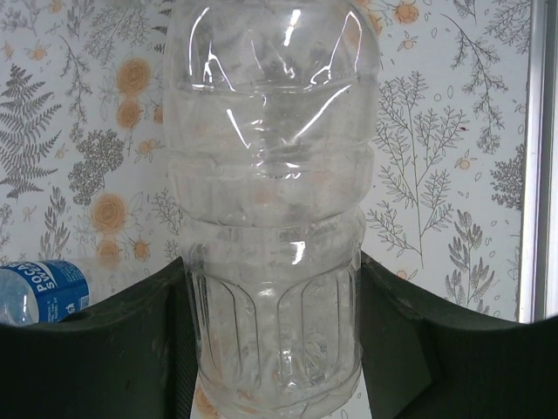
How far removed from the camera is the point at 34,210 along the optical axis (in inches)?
14.62

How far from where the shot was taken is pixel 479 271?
0.276 m

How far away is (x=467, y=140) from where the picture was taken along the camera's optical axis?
0.939ft

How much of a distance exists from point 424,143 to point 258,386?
268 millimetres

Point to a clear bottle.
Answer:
(275, 175)

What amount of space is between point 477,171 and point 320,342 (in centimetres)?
25.7

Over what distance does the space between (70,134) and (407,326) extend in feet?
1.325

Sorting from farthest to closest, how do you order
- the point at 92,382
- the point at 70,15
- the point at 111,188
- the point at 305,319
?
the point at 70,15 → the point at 111,188 → the point at 305,319 → the point at 92,382

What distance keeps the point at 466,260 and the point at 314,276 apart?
0.782 feet

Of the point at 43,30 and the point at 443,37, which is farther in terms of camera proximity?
the point at 43,30

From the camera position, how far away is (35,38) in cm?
39.2

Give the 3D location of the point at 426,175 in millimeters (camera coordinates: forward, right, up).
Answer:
(290, 129, 29)

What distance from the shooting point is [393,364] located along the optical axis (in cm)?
8.7

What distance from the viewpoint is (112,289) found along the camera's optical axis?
34.3 cm

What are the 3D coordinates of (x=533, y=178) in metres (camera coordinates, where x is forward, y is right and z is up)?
(0.273, 0.208, 0.026)

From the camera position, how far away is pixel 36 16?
0.395m

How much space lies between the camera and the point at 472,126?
28.6 cm

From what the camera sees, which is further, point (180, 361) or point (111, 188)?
point (111, 188)
